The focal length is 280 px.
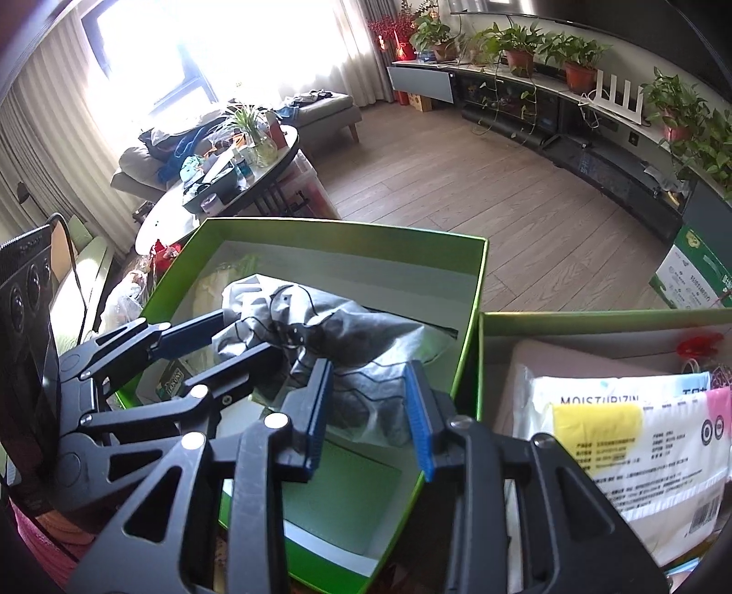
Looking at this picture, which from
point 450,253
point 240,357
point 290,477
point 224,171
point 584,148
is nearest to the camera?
point 290,477

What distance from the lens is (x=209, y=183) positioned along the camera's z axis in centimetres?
62.2

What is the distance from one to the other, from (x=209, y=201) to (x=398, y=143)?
1.17 metres

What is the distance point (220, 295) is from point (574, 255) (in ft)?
3.23

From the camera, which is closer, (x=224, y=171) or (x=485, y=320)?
(x=485, y=320)

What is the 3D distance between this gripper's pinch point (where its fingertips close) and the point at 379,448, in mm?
52

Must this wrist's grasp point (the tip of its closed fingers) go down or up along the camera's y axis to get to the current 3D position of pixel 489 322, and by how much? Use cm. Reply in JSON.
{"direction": "up", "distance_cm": 2.5}

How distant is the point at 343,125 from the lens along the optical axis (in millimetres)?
1362

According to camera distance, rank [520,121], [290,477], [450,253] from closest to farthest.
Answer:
[290,477]
[450,253]
[520,121]

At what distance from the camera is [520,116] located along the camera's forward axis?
974 millimetres

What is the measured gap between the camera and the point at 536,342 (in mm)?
120

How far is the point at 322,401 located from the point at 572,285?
0.89 m

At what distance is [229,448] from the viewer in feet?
0.21

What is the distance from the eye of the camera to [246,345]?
0.418 feet

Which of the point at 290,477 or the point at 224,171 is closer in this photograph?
the point at 290,477

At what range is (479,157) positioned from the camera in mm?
1150

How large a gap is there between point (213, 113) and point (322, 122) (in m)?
0.60

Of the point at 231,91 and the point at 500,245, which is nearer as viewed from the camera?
the point at 500,245

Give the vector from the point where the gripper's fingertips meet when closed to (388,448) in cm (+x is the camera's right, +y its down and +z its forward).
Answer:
(1.1, 4.9, 1.4)

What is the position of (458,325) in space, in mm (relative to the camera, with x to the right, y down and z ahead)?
(53, 16, 158)

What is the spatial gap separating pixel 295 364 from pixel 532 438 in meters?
0.10

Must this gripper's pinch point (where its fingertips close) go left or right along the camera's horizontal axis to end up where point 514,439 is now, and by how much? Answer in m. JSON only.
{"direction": "right", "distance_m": 0.043}

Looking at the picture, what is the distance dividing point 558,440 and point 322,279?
186mm

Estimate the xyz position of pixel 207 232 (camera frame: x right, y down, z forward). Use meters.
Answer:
(-0.166, -0.068, 0.252)

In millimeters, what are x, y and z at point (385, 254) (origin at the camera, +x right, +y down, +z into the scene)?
(12, -30, 186)

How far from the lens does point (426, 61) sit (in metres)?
1.27

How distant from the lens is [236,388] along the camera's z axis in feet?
0.34
